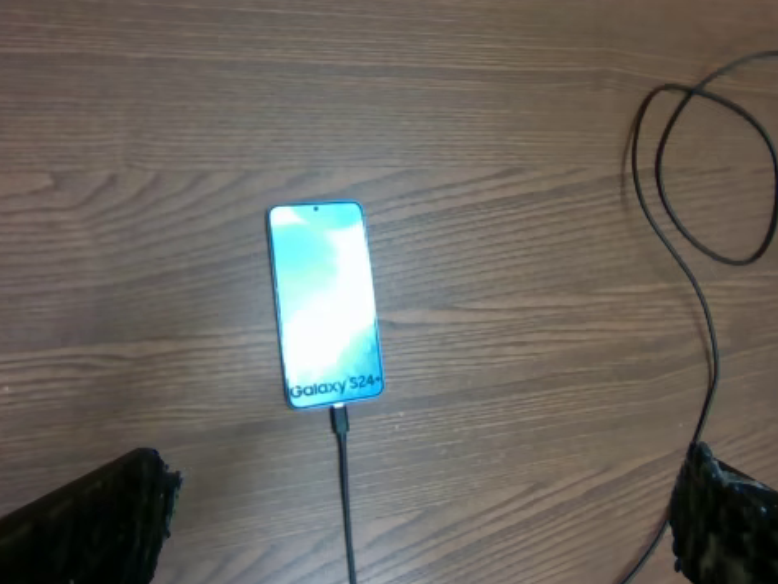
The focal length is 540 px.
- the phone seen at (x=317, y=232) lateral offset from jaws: Left by 88 mm
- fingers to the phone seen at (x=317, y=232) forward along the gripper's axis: 322 mm
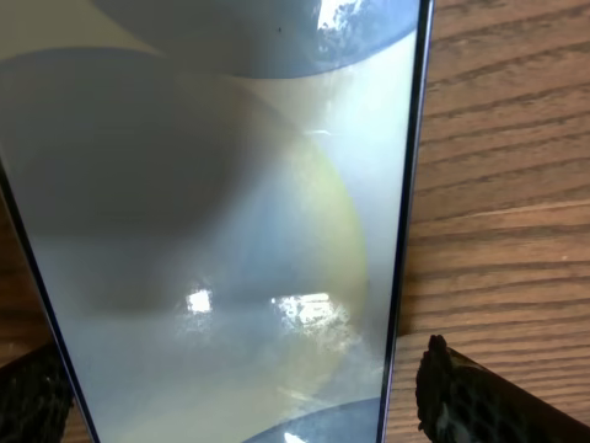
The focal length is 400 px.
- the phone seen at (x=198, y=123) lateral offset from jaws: Left by 9 mm
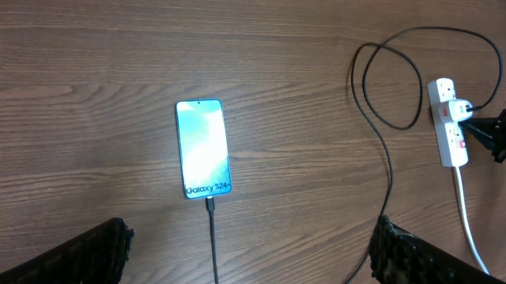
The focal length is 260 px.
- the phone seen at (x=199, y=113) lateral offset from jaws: Left by 88 mm
